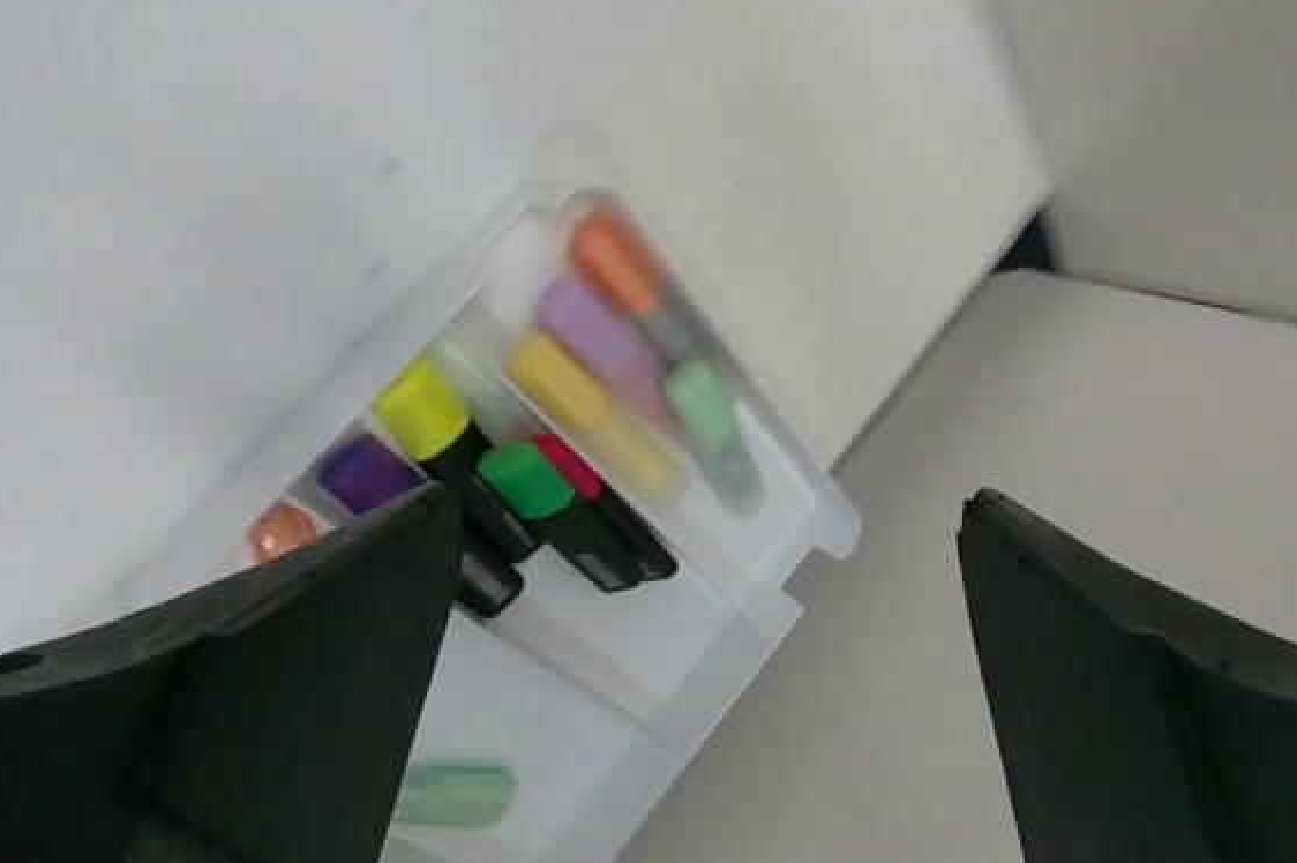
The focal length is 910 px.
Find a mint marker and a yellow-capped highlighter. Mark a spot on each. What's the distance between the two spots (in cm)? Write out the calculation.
Mint marker: at (460, 790), depth ≈ 41.5 cm
Yellow-capped highlighter: at (421, 404), depth ≈ 35.1 cm
Difference across the image ≈ 17.9 cm
Depth difference = 41.5 − 35.1 = 6.4 cm
Distance = √(difference across the image² + depth difference²) = √(17.9² + 6.4²) = 19.0 cm
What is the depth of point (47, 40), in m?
0.270
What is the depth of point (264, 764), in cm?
9.0
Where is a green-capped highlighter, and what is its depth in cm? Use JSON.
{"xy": [529, 478], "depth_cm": 36.8}
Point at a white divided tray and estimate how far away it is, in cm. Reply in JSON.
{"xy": [698, 651], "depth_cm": 50.1}
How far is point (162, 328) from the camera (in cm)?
30.8
